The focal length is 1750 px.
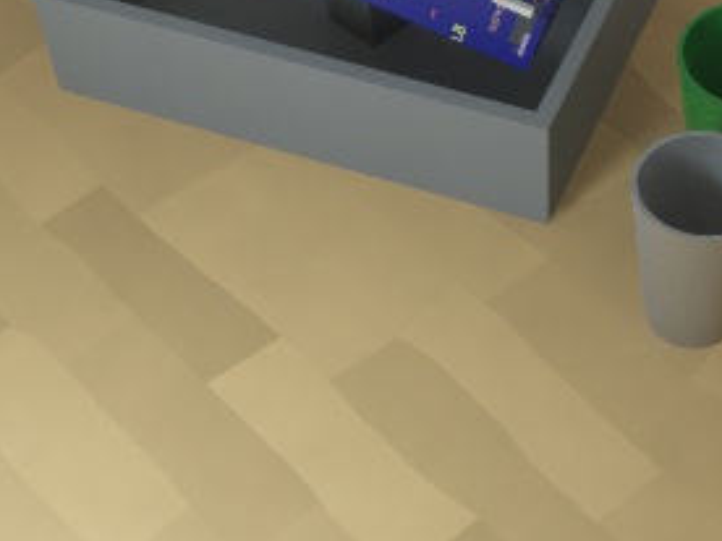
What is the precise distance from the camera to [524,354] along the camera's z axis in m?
0.898

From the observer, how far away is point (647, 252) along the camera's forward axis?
2.769 ft

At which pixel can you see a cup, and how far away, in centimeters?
(699, 202), 88.1 centimeters

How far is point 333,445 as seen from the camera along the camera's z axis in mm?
873

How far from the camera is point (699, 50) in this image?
36.22 inches

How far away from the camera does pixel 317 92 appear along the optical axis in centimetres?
95.0

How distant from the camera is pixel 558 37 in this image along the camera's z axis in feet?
3.411
